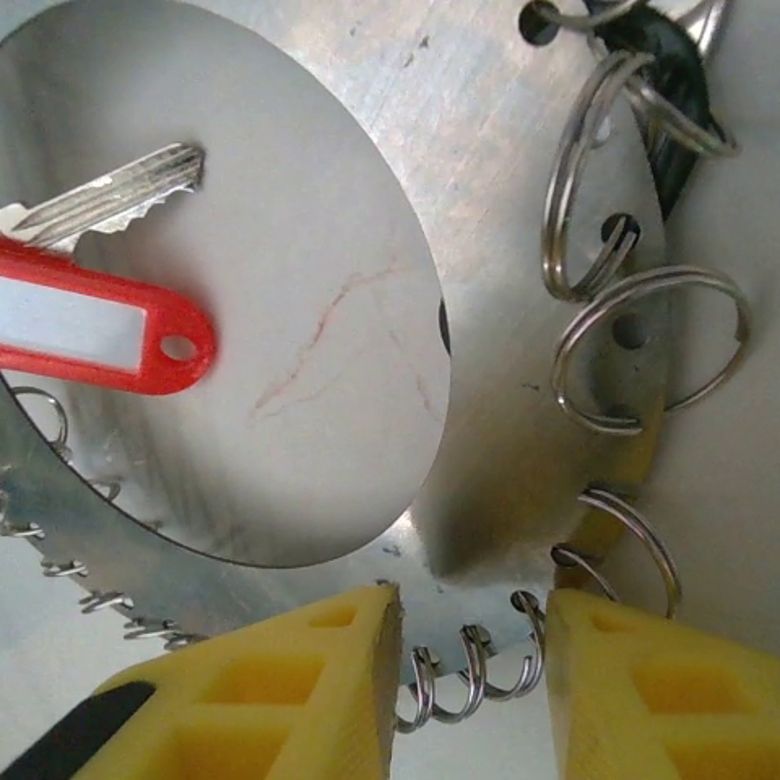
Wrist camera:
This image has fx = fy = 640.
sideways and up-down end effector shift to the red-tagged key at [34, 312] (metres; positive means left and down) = (0.069, -0.039)
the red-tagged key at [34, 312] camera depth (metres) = 0.098
